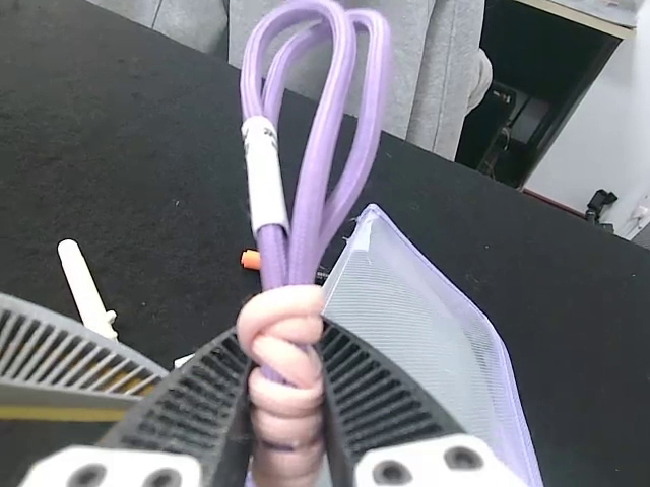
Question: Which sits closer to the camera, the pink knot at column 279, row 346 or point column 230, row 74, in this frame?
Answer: Should be the pink knot at column 279, row 346.

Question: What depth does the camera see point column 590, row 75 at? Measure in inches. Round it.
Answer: Its depth is about 53 inches.

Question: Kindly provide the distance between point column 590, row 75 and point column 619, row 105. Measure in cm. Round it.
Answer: Approximately 14 centimeters.

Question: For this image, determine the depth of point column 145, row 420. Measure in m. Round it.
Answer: Roughly 0.09 meters.

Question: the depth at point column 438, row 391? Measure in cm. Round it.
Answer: Depth: 27 centimeters.

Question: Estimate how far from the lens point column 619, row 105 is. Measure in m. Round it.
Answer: Roughly 1.40 meters from the viewpoint.

